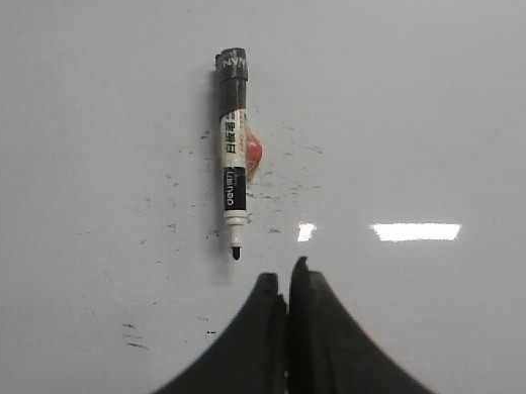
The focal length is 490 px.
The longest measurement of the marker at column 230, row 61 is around 0.13 m.
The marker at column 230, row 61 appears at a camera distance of 0.32 m.
